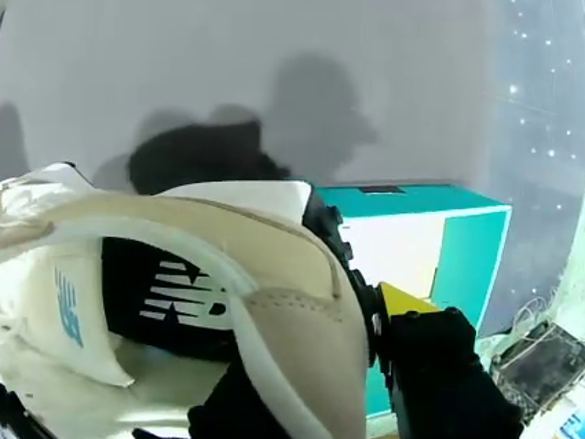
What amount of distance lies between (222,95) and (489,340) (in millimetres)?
2302

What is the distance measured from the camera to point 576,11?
0.314 m

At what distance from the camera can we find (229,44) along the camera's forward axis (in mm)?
336

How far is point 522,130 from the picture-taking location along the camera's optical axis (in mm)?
412

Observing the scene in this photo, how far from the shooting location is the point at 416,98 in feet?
1.248

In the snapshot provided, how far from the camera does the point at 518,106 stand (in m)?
0.396

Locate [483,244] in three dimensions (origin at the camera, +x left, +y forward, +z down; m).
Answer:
(-0.267, 0.350, 0.044)

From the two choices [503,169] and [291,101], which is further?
[503,169]

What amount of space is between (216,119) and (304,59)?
0.143 metres

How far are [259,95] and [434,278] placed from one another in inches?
16.67

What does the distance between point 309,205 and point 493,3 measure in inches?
21.53

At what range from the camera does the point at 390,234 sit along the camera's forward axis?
0.440m

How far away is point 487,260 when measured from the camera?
0.342 m

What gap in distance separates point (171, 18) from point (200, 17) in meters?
0.045

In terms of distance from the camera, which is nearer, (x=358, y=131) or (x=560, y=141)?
(x=358, y=131)

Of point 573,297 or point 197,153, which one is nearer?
point 197,153

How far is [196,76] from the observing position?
0.347 meters

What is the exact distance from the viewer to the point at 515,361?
1.672 m

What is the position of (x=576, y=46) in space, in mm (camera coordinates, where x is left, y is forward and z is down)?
(-664, 349, -404)

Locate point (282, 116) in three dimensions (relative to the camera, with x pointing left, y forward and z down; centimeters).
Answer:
(1.6, 37.6, -13.7)

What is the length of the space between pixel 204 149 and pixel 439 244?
405 mm
